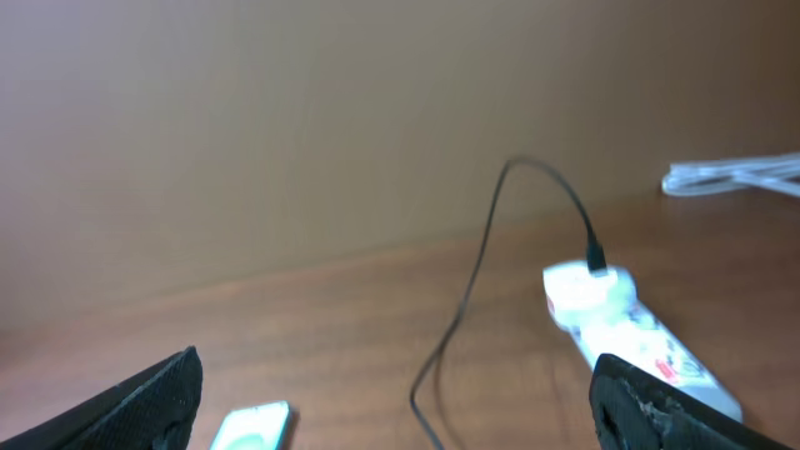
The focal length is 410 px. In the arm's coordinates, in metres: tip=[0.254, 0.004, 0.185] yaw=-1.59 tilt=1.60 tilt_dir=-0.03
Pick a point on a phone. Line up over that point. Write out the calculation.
Phone: at (256, 429)
Spot straight below the gripper: below the image
Gap right in the image ~ -0.182 m
Gap up in the image ~ 0.186 m
Image right, in the arm's axes = (cos(yaw), sin(yaw)) = (cos(-1.59), sin(-1.59)) = (-0.019, -1.000)
Image up, in the arm's axes = (-sin(yaw), cos(yaw)) = (1.000, -0.019)
Move = gap right * image right + gap up * image up = -0.182 * (-0.019, -1.000) + 0.186 * (1.000, -0.019) = (0.189, 0.178) m
Goal = tip + move = (0.254, 0.004) + (0.189, 0.178) = (0.443, 0.182) m
Distance to move = sqrt(0.189**2 + 0.178**2) = 0.260 m
Already lined up (within 0.02 m)? 0.260 >= 0.02, so no
